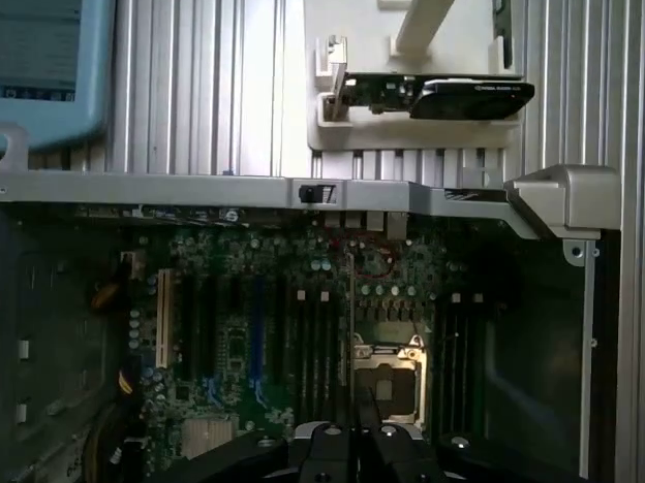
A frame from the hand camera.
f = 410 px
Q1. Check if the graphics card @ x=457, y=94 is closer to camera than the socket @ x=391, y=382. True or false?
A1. true

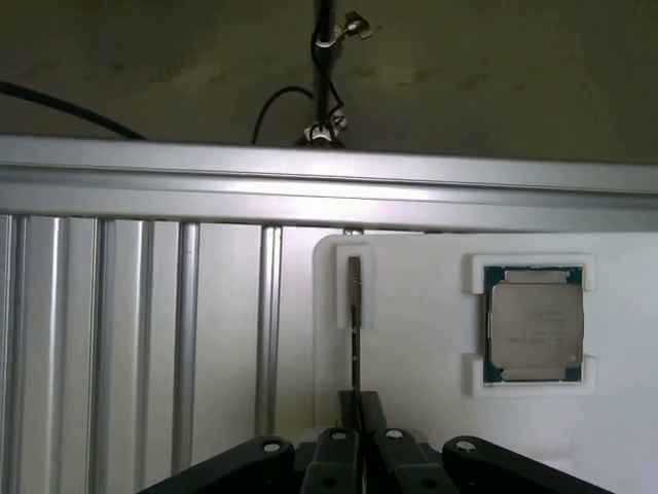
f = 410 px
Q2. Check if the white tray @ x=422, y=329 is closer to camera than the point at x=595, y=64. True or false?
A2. true

